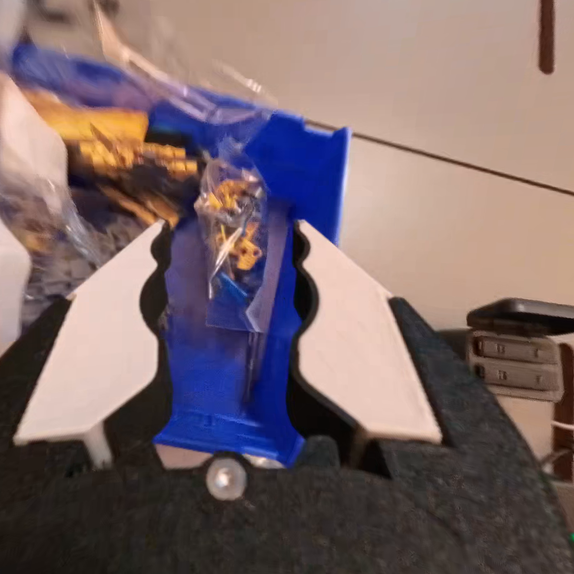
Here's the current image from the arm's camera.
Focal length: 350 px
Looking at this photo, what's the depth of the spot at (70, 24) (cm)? 17.4 centimeters
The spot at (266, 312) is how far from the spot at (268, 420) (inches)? 3.6 inches
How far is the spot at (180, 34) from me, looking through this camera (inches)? 13.7 inches
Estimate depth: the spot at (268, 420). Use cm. 24.2 centimeters
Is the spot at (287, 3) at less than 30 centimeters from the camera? nope
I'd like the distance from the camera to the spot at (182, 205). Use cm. 28.0 centimeters
